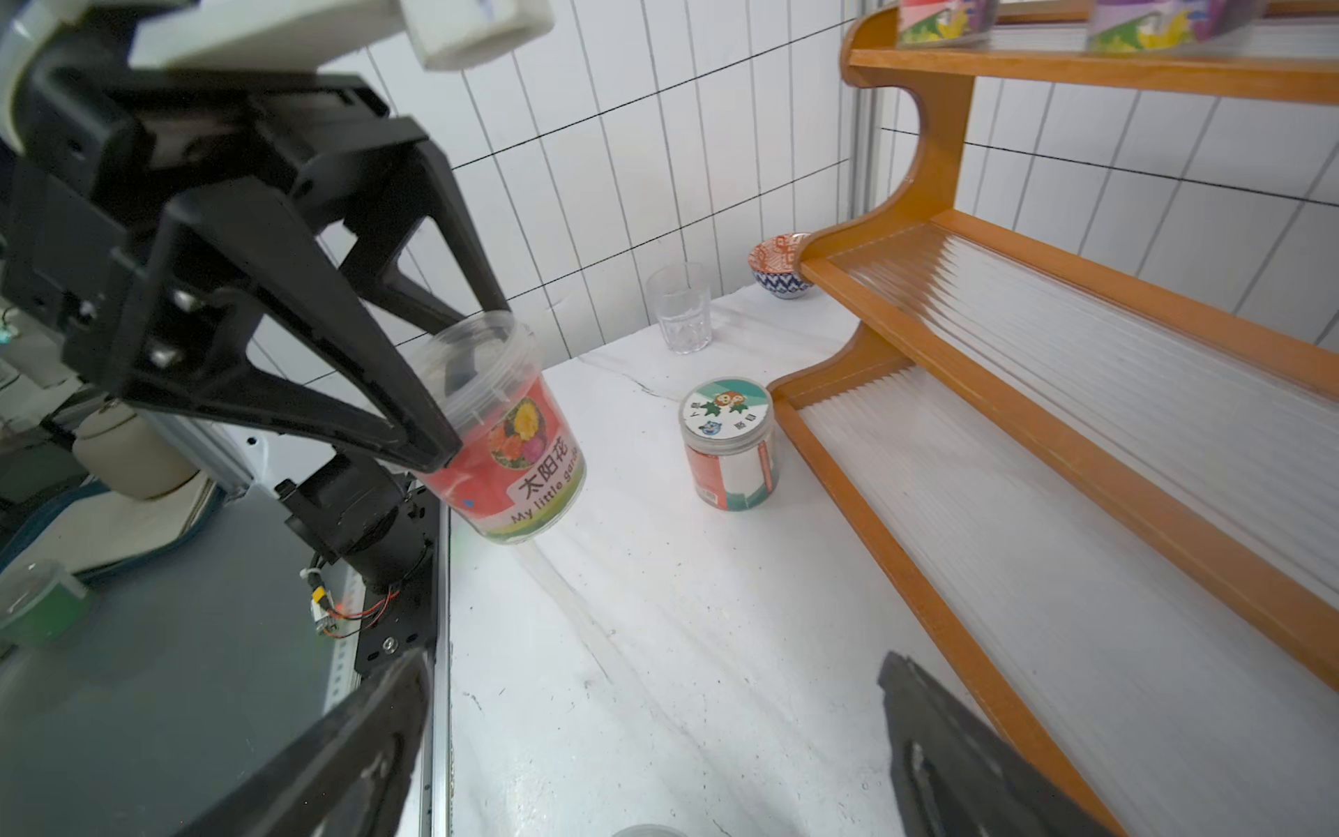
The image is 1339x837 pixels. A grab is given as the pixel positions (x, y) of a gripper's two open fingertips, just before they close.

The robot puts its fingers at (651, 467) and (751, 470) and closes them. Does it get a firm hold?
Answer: No

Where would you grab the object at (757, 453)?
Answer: [[681, 446], [778, 425]]

